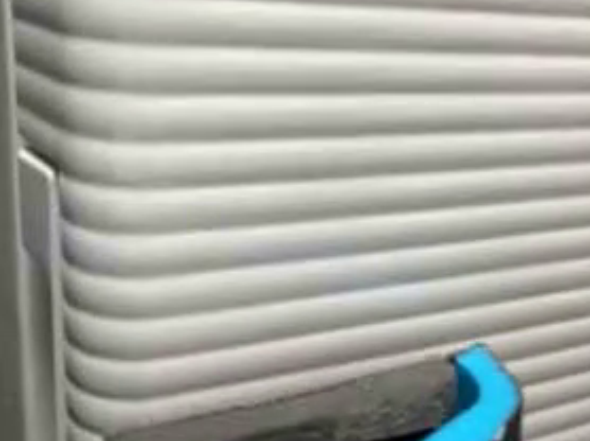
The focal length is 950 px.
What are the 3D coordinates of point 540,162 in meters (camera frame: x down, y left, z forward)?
(-0.012, -0.051, 0.198)

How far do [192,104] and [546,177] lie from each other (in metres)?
0.083

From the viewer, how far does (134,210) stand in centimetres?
16.0

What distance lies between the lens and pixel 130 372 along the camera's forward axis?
169mm

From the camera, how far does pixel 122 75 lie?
0.153 metres

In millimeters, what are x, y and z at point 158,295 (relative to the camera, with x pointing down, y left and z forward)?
(13, 23, 165)

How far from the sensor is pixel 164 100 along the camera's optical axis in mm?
156

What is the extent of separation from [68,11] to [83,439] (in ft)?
0.245

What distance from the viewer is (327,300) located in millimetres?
181

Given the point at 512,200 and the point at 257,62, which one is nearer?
the point at 257,62

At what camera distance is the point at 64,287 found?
168 mm

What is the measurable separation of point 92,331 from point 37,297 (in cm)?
1.9

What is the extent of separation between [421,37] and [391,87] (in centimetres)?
1.1

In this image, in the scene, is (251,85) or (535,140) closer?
(251,85)

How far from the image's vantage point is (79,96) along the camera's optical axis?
15.6cm

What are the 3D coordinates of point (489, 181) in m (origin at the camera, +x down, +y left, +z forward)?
(-0.008, -0.039, 0.192)

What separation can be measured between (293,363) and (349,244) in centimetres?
2.5

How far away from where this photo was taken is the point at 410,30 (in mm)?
172

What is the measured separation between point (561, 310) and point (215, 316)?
0.088 m

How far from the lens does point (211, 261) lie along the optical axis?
0.167m
